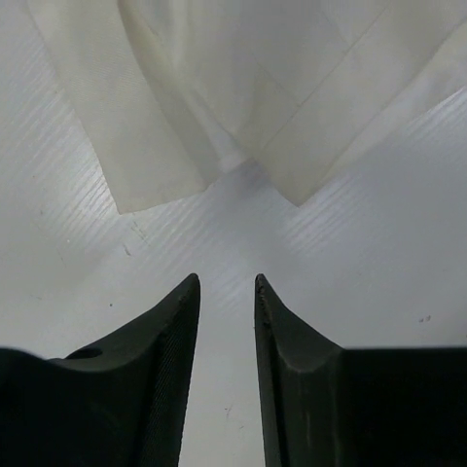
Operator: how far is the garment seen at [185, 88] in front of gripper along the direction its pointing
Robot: about 10.6 cm
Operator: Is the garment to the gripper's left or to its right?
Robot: left
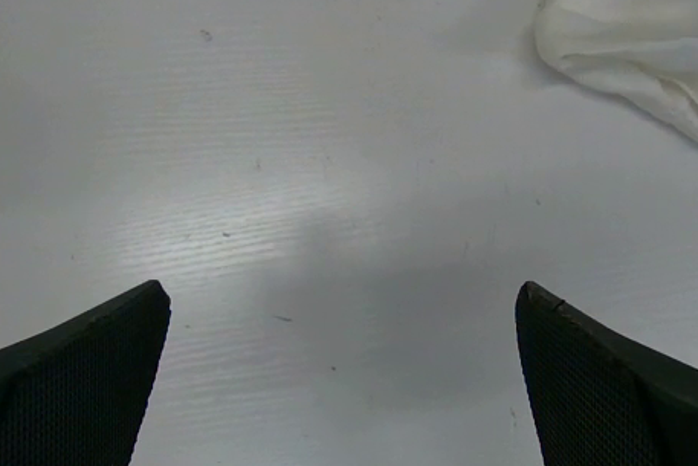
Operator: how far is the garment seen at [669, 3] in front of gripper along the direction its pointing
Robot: about 25.8 cm
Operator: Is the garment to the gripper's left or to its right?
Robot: right
